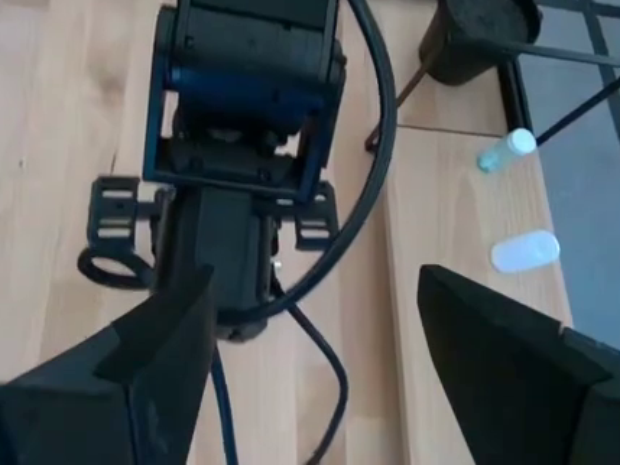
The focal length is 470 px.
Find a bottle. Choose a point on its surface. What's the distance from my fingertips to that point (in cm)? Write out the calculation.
Where the fingertips would meet: pixel (317, 282), depth ≈ 10.9 cm
Bottle: pixel (513, 146), depth ≈ 46.5 cm
Forward = object depth - fingertip depth = 46.5 - 10.9 = 35.6 cm
Right of the fingertips ≈ 23.1 cm
Down from the fingertips ≈ -7.4 cm
Distance = √(forward² + right² + down²) = √(35.6² + 23.1² + (-7.4)²) = 43.1 cm
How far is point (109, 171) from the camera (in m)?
0.48
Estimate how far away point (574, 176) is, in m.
1.68
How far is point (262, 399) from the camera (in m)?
0.44
